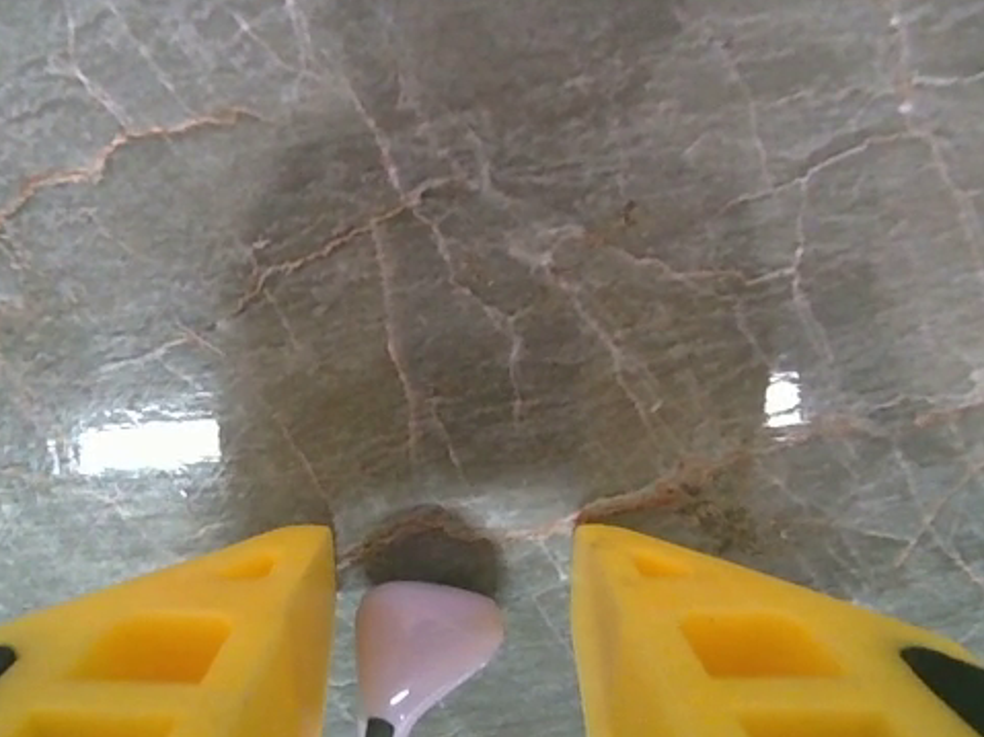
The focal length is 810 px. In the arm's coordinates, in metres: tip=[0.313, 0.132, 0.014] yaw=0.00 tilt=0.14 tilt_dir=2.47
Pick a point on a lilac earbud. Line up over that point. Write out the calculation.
Lilac earbud: pixel (426, 645)
Where the gripper would land: (453, 559)
Offset right in the image ≈ -0.002 m
Offset up in the image ≈ -0.005 m
Image right, in the arm's axes = (cos(yaw), sin(yaw)) = (cos(0.00), sin(0.00)) = (1.000, 0.000)
Image up, in the arm's axes = (-sin(yaw), cos(yaw)) = (0.000, 1.000)
Move = offset right · image right + offset up · image up = -0.002 · (1.000, 0.000) + (-0.005) · (0.000, 1.000) = (-0.002, -0.005) m
New position = tip + move = (0.313, 0.132) + (-0.002, -0.005) = (0.311, 0.127) m
Distance to move = √((-0.002)² + (-0.005)²) = 0.005 m
Lined up before the move (within 0.02 m)? 0.005 < 0.02, so yes
